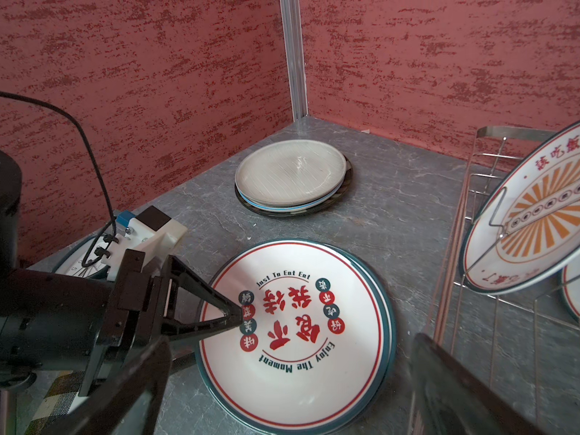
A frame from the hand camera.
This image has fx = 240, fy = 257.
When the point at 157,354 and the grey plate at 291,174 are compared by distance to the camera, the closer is the point at 157,354.
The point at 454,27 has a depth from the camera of 15.8 inches.
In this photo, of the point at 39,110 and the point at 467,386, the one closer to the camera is the point at 467,386.
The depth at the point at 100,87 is 16.9 inches.
